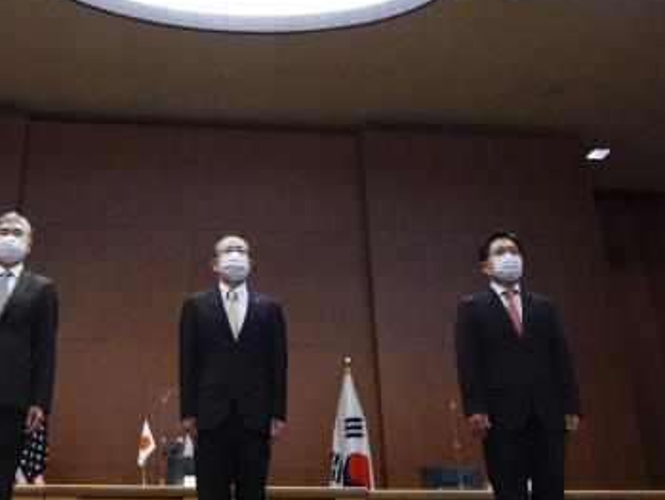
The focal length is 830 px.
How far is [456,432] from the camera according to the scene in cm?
696

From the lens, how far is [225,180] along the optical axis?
7588 mm

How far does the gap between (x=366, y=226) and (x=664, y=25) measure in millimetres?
2827

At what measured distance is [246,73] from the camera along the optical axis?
6979 millimetres

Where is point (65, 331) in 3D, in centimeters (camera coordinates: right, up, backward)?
(-224, -67, -672)

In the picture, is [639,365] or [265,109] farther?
[639,365]

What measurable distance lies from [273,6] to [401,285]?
2625 mm

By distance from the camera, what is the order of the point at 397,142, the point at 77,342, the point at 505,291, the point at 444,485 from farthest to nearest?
the point at 397,142 → the point at 77,342 → the point at 444,485 → the point at 505,291

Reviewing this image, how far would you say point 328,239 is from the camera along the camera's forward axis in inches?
298

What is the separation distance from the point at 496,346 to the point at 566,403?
0.35 m

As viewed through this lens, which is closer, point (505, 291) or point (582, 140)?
point (505, 291)

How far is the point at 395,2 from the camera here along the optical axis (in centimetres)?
633

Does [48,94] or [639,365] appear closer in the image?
[48,94]

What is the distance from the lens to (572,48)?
6915mm

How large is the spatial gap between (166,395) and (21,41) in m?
3.07

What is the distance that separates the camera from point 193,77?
699 cm

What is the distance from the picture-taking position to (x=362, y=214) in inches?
304

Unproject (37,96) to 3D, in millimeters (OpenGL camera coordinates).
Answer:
(-2642, 1366, -7103)

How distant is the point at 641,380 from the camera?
8897 millimetres

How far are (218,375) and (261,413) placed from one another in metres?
0.22

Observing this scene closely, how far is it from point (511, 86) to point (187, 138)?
9.58ft

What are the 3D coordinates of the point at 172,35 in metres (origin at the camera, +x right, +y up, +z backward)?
(-1.28, 1.69, -6.39)

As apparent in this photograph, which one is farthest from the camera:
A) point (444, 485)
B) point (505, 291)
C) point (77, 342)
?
point (77, 342)
